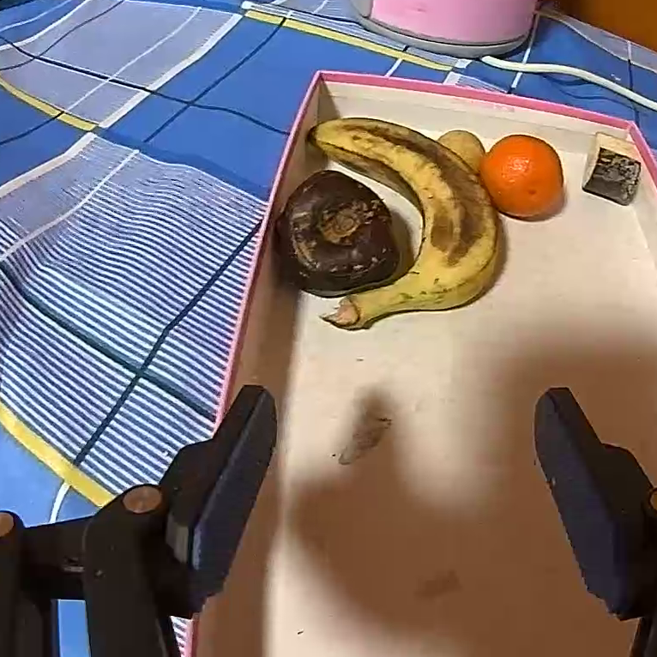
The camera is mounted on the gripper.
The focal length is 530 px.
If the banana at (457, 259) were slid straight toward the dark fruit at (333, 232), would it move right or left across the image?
Left.

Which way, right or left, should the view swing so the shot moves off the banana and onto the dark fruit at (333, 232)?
Left.

